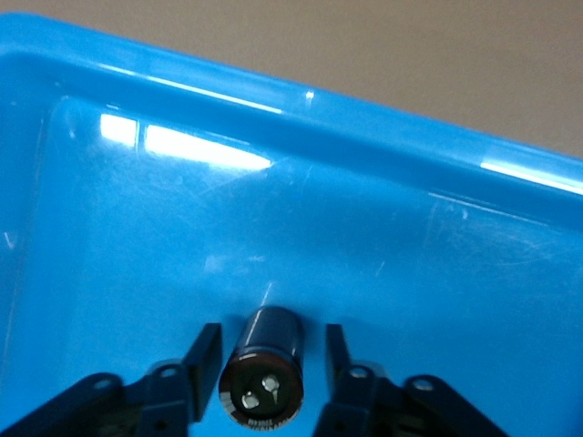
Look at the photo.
is there a blue tray here
Answer yes or no. Answer: Yes
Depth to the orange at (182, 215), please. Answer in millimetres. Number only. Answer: Orange not visible
Please tell me the depth of the capacitor as seen from the camera. Answer in millimetres. Number only. Answer: 122
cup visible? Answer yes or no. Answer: No
What depth does the camera see the surface at (199, 53) at, in millimetres? Number only. Answer: 154
